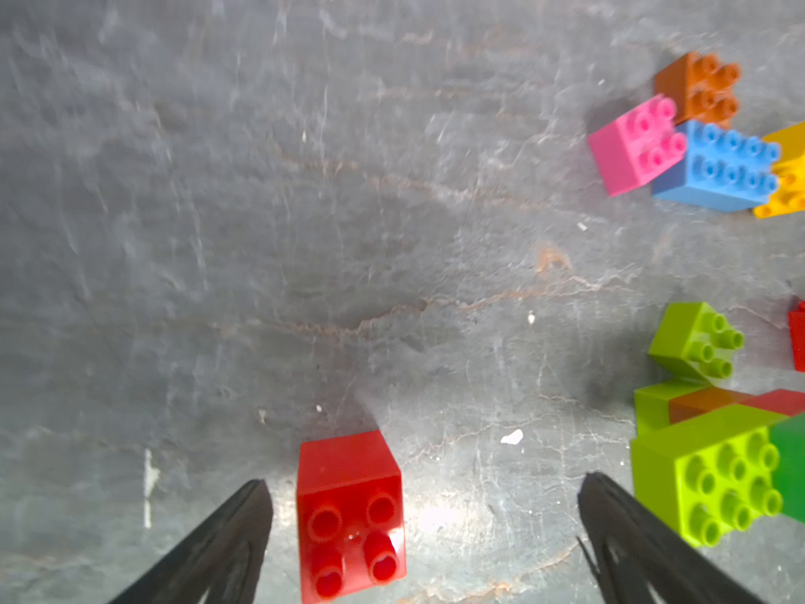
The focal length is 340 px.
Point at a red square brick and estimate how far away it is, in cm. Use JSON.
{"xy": [352, 515], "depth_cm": 10.2}
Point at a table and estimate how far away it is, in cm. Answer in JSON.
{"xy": [202, 261], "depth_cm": 12.3}
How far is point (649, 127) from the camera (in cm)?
15.7
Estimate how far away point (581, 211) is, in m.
0.17
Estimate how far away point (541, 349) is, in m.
0.17
